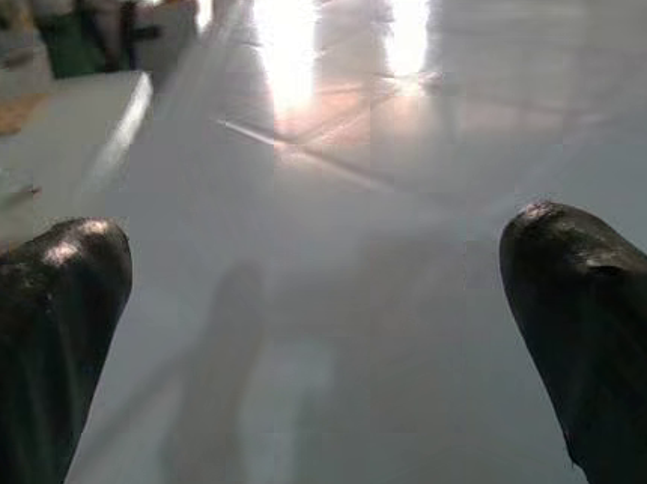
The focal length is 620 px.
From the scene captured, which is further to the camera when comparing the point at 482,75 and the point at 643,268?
the point at 482,75

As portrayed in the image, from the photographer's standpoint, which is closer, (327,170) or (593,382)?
(593,382)

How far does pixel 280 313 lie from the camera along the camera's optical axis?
0.685ft

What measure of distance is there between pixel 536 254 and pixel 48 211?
0.902m

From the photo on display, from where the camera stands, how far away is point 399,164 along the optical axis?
0.977ft

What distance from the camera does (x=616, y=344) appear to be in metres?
0.074

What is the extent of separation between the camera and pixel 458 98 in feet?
1.185

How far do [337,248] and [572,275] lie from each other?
6.28 inches

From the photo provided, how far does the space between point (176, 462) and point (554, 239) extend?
118mm

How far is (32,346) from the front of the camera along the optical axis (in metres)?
0.066

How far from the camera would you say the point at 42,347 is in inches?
2.67

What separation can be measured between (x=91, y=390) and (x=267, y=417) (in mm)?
92

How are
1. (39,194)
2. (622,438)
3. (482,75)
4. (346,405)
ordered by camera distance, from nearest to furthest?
(622,438) → (346,405) → (482,75) → (39,194)

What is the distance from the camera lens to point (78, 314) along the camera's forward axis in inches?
3.13

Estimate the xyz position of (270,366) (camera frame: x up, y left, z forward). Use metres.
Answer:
(-0.038, 0.017, 0.189)

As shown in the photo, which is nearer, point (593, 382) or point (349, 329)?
point (593, 382)

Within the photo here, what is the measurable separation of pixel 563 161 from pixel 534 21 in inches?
9.80

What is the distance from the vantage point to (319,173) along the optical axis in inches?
11.70

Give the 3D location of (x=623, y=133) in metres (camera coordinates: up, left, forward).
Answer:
(0.053, -0.145, 0.304)

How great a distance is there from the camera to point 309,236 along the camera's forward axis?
25.0cm

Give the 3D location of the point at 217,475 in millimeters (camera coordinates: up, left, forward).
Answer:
(-60, 28, 158)

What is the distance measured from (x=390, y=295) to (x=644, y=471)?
140mm

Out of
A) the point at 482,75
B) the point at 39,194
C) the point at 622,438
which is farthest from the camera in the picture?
the point at 39,194
